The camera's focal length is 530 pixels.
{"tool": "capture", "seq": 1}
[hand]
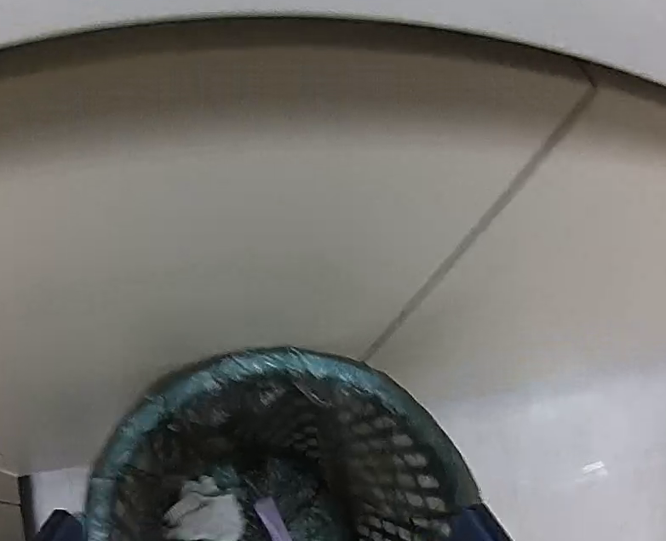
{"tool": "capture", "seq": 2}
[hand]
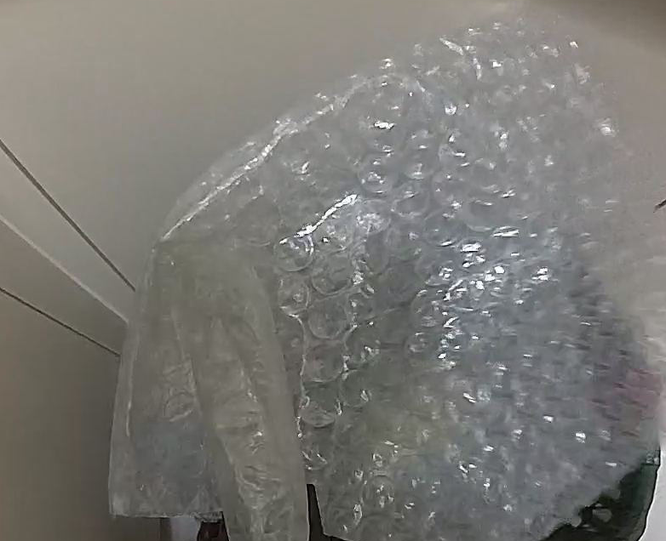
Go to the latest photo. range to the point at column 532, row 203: 17.5 cm.
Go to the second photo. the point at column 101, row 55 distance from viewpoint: 18.7 cm.
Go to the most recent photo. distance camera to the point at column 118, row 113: 22.7 cm.
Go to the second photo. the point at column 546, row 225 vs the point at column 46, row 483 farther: The point at column 46, row 483.
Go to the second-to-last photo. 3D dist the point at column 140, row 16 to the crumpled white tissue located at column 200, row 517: 50.5 cm.
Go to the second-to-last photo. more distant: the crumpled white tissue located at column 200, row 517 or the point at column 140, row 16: The crumpled white tissue located at column 200, row 517.
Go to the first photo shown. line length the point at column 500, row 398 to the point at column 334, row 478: 58.4 cm.
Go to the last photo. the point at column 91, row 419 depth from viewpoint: 48.2 cm.
